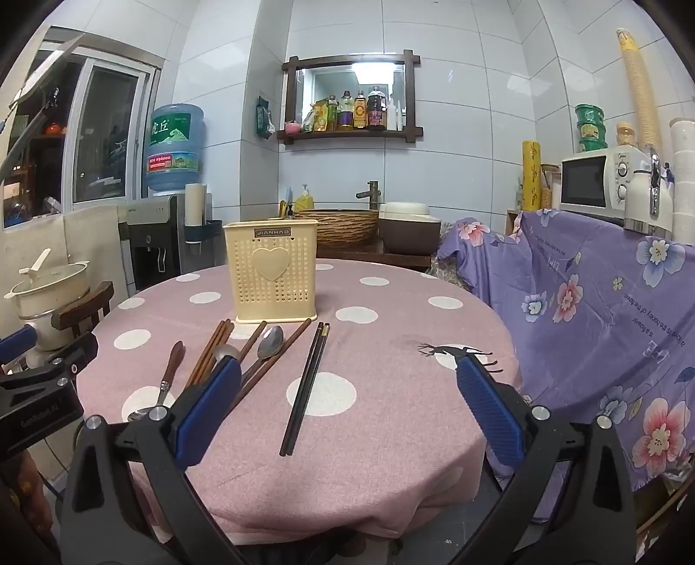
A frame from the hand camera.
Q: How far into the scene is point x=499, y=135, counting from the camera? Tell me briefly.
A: About 112.9 cm from the camera.
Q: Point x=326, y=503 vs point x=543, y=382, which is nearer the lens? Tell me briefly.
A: Point x=326, y=503 is closer to the camera.
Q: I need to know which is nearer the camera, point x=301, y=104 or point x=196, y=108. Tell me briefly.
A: point x=196, y=108
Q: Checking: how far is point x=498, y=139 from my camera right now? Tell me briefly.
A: Approximately 113.8 cm.
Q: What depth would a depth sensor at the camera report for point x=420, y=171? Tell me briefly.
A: 127.4 cm or so.
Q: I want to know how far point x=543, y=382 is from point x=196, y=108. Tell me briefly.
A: About 163.7 cm, straight-line.
